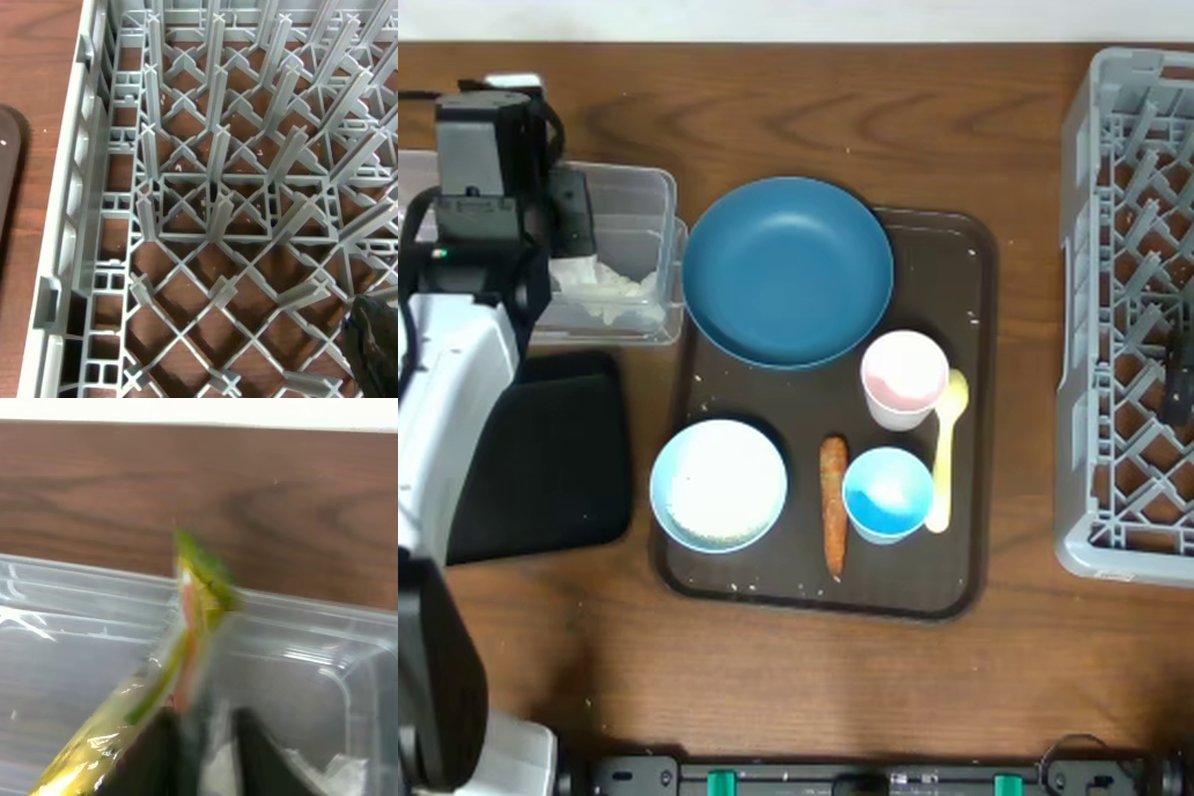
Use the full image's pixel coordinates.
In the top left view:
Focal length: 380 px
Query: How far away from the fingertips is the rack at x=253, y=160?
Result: 25.6 cm
